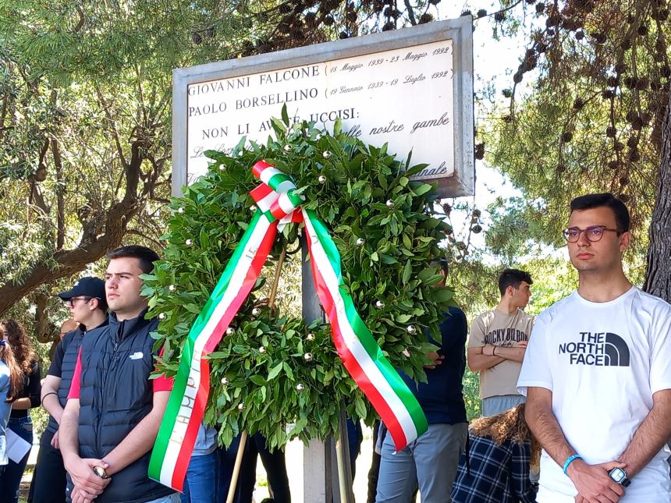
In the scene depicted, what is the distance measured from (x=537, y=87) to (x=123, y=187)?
5306 mm

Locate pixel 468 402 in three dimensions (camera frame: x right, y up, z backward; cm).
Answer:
(217, -246, -1203)

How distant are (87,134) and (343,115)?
5.22 metres

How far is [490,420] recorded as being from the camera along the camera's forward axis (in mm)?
3734

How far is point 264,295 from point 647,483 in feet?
20.1

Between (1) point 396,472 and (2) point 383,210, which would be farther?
(1) point 396,472

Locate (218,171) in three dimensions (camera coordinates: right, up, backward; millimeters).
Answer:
(-453, 307, -2840)

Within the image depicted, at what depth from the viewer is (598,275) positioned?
259 centimetres

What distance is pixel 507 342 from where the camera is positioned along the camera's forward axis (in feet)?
16.4

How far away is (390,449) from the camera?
364 centimetres

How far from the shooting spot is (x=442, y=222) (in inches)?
103

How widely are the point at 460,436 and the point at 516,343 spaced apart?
1.52 metres

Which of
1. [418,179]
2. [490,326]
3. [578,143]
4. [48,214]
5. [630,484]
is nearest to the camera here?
[630,484]

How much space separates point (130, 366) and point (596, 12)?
4.58 metres

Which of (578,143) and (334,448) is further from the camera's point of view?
(578,143)

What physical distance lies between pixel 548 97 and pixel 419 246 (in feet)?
12.5

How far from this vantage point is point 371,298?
2512 millimetres

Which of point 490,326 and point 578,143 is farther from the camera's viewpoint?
point 578,143

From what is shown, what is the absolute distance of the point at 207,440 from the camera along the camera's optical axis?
161 inches

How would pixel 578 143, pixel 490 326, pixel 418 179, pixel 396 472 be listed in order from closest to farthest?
pixel 418 179, pixel 396 472, pixel 490 326, pixel 578 143

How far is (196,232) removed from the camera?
9.20 feet

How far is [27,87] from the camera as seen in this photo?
22.6 ft

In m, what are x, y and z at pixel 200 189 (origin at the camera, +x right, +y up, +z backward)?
(-0.52, 0.24, -2.85)
